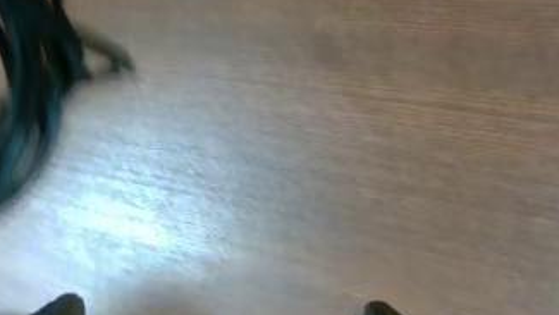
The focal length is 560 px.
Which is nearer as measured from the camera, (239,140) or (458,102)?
(458,102)

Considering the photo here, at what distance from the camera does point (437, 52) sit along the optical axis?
0.234 m

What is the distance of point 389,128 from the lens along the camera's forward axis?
25.4cm

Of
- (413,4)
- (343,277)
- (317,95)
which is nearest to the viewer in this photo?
(413,4)

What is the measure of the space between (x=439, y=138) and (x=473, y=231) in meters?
0.044

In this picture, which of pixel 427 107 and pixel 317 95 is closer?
pixel 427 107

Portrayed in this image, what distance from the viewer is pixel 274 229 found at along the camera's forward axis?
0.989 feet

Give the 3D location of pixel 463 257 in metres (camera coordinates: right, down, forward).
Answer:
(0.081, 0.044, 0.259)

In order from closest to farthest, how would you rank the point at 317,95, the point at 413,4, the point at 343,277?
the point at 413,4 → the point at 317,95 → the point at 343,277

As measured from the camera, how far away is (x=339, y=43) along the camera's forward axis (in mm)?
252

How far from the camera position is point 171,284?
1.157 ft

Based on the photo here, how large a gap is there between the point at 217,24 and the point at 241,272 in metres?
0.140

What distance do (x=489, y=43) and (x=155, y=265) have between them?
235mm

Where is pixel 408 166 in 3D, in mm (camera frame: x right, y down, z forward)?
(57, 3, 256)

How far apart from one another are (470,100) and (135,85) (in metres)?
0.180

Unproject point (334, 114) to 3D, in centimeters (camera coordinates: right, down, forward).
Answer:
(2.5, -2.0, 26.4)

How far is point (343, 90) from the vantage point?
0.259m

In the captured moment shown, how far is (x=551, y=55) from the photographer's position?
0.217 m

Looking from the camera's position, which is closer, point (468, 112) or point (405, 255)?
point (468, 112)

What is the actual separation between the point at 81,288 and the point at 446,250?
262 millimetres

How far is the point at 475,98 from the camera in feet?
0.769

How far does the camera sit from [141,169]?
0.332m

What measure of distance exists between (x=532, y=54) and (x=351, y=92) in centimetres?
7.4
